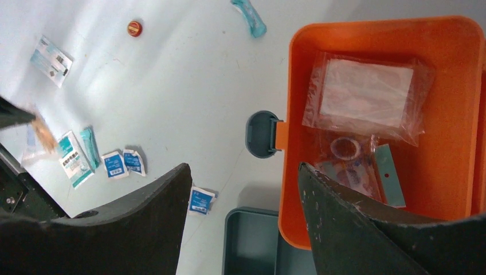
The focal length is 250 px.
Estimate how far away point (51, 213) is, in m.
0.488
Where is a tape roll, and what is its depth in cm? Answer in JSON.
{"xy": [343, 154], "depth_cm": 32.0}
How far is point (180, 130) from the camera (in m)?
0.412
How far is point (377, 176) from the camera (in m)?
0.316
